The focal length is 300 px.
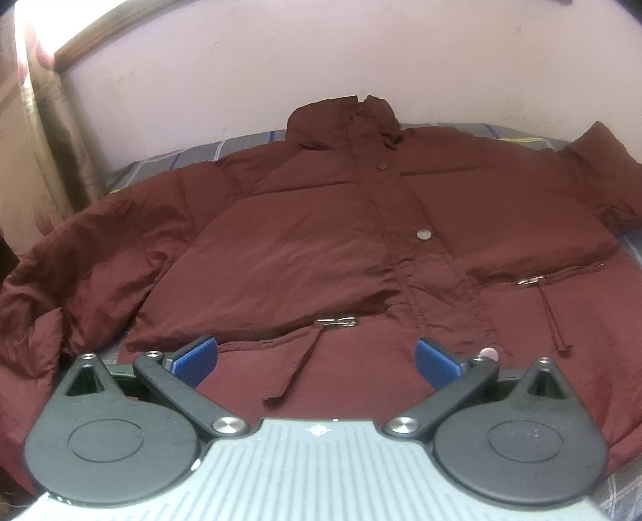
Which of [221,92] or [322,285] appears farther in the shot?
[221,92]

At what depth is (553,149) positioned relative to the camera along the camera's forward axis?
0.371 meters

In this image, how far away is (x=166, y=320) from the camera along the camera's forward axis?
9.36 inches

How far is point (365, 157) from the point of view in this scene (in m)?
0.374

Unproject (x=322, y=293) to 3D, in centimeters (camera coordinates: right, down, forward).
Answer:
(0.3, 1.9, 23.1)

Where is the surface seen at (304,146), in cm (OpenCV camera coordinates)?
(-2.0, -17.9, 41.3)

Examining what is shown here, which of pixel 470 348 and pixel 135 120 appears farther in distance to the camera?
pixel 135 120

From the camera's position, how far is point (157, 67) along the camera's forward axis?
47.5 centimetres

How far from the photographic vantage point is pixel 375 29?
1.443 feet

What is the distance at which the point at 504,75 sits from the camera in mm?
466

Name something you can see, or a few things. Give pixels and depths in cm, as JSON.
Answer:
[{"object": "bed", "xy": [168, 160], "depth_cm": 54.3}, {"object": "jacket", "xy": [321, 249], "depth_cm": 26.7}]

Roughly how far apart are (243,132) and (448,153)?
17.33 inches

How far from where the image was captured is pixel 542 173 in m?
0.319

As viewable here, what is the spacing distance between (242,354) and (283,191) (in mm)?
214

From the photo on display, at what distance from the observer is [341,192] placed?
33.4 cm

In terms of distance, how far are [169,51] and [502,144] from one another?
67.1 cm

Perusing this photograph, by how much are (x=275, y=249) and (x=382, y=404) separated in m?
0.170
